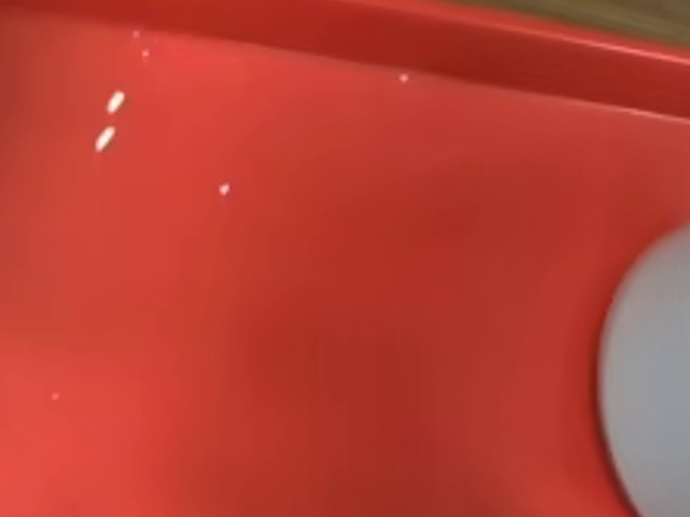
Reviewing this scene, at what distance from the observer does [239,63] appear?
25.0 centimetres

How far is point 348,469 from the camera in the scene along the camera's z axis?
0.247 meters

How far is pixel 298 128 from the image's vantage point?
0.255m

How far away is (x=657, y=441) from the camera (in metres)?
0.261

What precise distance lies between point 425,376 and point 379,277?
0.093ft

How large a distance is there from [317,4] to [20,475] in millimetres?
132

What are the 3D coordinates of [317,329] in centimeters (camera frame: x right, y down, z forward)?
(-0.7, 1.8, 24.9)

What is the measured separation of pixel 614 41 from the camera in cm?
28.8

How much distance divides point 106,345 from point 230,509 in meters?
0.048

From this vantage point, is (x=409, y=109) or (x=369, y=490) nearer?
(x=369, y=490)

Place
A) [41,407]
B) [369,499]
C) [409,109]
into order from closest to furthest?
[41,407], [369,499], [409,109]

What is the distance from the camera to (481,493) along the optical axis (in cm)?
26.2

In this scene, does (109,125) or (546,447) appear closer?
(109,125)

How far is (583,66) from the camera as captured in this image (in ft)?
0.944

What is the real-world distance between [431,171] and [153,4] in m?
0.085

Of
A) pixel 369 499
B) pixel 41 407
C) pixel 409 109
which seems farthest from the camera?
pixel 409 109

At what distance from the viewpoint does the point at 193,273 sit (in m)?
0.237

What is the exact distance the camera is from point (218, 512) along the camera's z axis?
0.759 feet

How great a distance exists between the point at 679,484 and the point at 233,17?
0.161 metres

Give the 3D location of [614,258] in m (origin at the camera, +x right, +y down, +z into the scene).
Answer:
(0.076, 0.000, 0.293)

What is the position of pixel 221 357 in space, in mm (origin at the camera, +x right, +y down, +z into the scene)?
(-30, 24, 237)

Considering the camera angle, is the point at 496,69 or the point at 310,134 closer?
the point at 310,134

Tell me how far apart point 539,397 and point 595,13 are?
0.118 metres
